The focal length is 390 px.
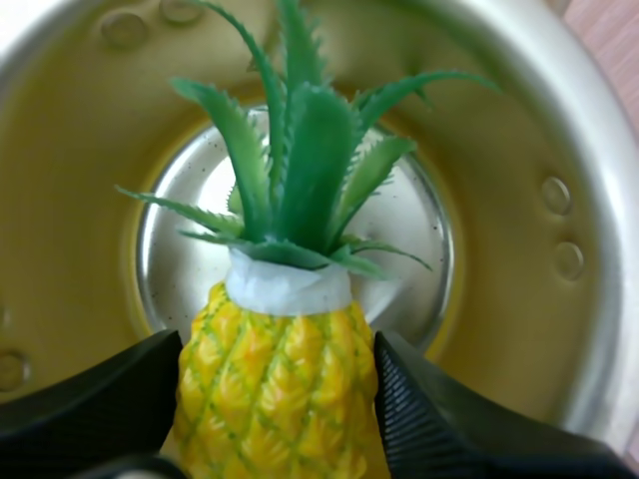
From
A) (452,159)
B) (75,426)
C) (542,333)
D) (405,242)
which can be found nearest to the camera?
(75,426)

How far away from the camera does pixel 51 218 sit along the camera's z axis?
11.1 centimetres

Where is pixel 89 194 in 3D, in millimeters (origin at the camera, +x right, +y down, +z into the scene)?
(-73, -16, 121)

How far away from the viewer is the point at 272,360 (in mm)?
88

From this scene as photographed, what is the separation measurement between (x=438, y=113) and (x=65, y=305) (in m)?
0.129

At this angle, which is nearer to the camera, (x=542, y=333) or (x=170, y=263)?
(x=542, y=333)

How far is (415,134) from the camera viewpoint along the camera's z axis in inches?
5.14

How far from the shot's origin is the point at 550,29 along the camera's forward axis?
2.76 inches

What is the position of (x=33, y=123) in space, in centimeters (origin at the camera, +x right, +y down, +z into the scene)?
(-7.0, -2.9, 9.3)

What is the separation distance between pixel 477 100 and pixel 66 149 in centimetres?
10.9

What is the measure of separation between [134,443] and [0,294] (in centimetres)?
5.3

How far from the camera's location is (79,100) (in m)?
0.099

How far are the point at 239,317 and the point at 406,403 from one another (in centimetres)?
4.4

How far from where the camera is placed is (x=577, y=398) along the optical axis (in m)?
0.080

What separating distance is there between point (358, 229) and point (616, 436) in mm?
93

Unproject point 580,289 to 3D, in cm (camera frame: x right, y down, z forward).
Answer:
(5.7, 1.0, 8.5)

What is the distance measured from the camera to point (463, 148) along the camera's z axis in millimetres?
113

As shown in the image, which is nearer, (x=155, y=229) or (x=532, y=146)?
(x=532, y=146)

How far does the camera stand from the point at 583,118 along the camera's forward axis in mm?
71

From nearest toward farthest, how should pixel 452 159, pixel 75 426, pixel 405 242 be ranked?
pixel 75 426
pixel 452 159
pixel 405 242

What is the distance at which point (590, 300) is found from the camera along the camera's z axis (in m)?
0.082

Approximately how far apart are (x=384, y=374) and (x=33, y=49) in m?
0.110

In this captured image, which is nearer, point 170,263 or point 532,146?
point 532,146
